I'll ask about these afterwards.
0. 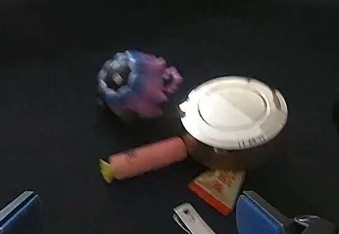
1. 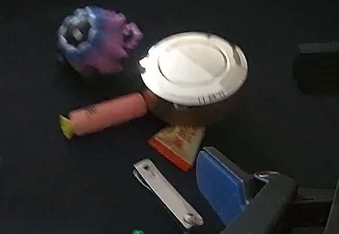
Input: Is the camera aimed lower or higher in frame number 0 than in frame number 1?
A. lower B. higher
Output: B.
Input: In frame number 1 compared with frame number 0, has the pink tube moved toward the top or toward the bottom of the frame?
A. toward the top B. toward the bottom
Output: A.
